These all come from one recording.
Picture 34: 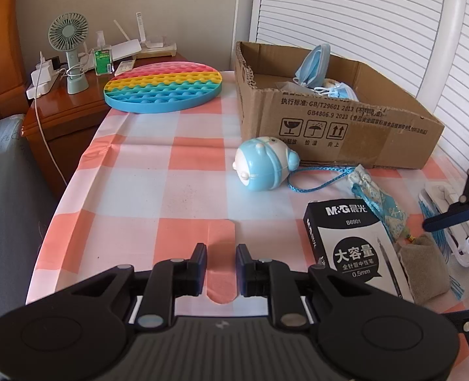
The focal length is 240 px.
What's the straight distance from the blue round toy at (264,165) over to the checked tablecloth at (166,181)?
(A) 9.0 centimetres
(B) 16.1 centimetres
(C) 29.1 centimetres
A
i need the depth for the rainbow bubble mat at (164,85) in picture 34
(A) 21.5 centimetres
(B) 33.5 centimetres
B
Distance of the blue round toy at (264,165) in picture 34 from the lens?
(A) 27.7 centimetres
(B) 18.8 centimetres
B
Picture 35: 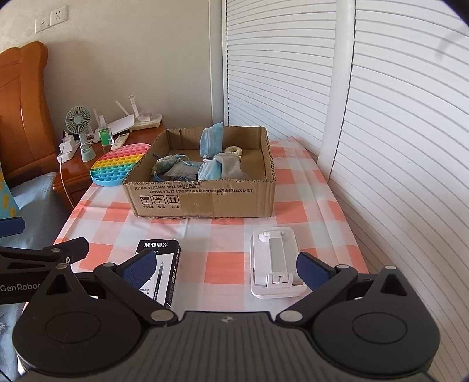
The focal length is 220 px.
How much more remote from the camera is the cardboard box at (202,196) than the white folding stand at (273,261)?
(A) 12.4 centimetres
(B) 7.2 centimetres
B
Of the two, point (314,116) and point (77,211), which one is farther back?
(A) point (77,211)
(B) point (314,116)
B
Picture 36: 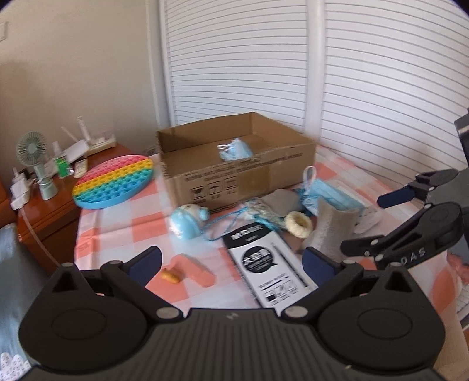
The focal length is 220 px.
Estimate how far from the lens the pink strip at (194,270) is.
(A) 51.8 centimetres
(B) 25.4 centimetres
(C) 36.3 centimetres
B
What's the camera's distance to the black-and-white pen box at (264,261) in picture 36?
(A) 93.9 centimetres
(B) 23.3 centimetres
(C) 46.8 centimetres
B
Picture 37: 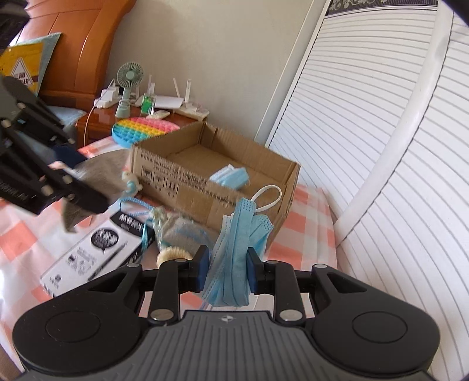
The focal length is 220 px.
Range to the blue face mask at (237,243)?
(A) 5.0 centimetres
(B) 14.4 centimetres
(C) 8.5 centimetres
B
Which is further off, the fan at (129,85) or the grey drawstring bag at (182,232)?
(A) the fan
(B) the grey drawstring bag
A
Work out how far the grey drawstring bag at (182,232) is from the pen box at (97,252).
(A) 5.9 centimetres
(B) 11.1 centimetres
B
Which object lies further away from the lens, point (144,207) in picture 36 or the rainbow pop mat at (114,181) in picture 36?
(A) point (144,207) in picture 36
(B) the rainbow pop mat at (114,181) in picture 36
B
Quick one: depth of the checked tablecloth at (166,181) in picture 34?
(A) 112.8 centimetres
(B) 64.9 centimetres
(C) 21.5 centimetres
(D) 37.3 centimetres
C
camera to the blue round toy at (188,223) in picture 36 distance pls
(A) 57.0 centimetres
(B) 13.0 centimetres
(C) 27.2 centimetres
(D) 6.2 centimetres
C
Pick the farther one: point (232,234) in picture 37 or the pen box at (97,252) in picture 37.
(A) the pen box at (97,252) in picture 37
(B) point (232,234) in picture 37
A
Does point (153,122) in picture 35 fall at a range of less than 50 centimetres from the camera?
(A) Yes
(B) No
B
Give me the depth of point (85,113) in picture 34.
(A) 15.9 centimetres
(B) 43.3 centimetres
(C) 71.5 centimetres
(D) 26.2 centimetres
B
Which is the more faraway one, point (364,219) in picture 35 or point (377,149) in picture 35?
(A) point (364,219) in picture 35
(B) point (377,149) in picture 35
A
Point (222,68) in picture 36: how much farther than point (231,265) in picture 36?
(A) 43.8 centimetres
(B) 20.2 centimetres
A
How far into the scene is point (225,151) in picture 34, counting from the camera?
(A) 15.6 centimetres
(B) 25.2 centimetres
B
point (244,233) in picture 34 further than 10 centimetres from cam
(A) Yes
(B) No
A
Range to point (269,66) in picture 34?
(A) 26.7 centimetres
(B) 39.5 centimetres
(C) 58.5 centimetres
B
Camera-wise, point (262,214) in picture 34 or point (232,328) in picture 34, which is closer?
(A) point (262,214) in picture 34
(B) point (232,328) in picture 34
B
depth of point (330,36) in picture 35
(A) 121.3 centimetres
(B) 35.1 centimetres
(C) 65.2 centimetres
B
